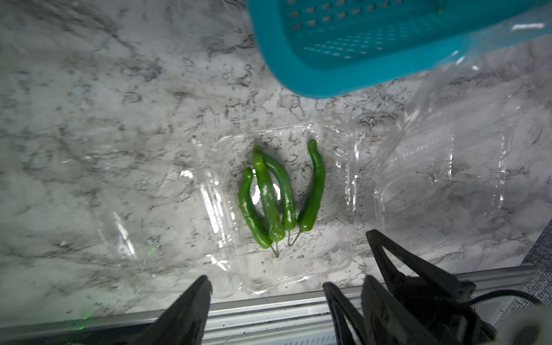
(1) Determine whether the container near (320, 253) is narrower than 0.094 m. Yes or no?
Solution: no
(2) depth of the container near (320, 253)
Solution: Around 0.289 m.
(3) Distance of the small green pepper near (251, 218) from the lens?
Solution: It's 0.223 m away.
